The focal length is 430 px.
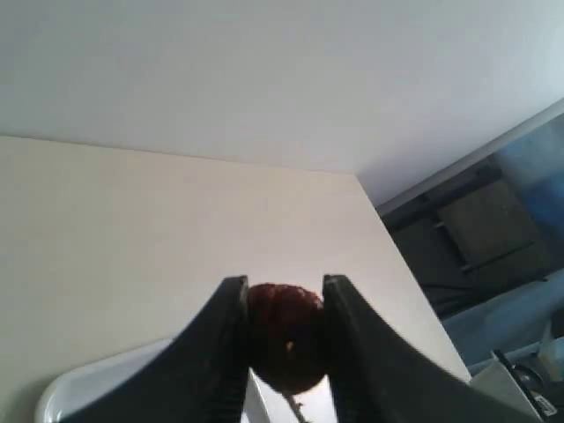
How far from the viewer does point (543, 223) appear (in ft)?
11.32

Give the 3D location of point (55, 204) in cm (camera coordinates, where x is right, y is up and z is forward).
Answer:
(-18.4, -1.1, 35.8)

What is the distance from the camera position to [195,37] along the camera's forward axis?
0.35 meters

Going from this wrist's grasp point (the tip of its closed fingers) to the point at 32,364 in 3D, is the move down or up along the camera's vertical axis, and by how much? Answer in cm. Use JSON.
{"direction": "down", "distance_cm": 7.9}

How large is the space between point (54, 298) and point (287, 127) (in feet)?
1.18

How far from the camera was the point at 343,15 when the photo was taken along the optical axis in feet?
1.35

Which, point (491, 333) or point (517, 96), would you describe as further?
point (491, 333)

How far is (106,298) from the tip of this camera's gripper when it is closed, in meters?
0.27

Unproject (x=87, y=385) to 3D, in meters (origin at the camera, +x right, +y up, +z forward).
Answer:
(-0.130, -0.131, 0.295)

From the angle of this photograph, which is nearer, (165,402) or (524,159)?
(165,402)

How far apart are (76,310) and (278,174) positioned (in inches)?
16.30

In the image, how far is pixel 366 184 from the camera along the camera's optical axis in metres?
1.10

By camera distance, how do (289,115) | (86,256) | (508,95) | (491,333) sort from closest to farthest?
(86,256), (289,115), (508,95), (491,333)

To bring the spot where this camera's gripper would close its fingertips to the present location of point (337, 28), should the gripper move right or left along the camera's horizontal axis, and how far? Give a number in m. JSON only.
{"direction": "right", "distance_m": 0.054}

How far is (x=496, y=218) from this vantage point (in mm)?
3655

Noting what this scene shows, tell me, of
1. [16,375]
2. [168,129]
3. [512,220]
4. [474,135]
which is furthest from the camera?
[512,220]

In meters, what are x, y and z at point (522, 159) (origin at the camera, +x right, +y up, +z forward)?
(2.002, 0.271, 3.632)

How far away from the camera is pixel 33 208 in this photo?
34.0 cm

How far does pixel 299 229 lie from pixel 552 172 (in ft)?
11.67

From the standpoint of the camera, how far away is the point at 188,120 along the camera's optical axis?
46.2 centimetres

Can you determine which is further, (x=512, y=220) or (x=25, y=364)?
(x=512, y=220)

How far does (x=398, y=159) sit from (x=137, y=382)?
99.6 cm

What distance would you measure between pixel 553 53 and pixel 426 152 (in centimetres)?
34.1

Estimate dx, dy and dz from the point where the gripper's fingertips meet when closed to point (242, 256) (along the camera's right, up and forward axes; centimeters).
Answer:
(-4.6, -4.3, 38.7)

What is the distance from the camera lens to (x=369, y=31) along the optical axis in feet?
1.50

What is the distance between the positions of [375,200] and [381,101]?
2.407 ft

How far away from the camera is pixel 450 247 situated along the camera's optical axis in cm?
384.7
